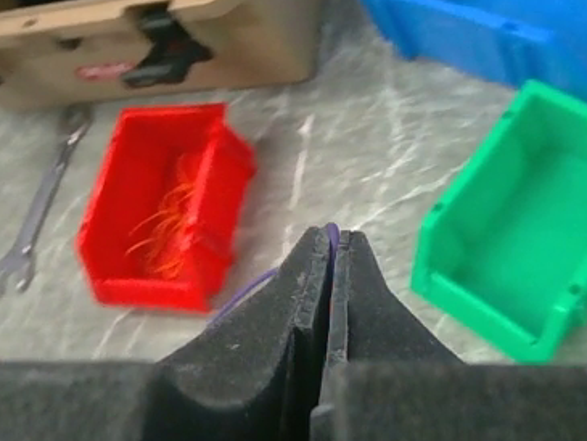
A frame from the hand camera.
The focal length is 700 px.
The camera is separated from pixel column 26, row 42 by 0.658m.
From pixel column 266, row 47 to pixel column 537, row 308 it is 0.330m.
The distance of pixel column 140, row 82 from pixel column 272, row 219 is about 0.171m.
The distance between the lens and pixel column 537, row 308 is 0.521m.
